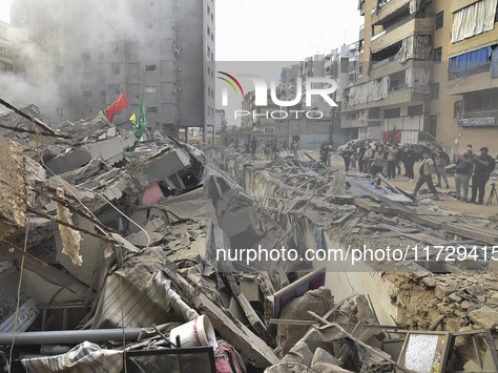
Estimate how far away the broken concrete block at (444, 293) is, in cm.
453.5
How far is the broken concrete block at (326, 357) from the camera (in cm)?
352.7
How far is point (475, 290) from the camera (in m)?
4.453
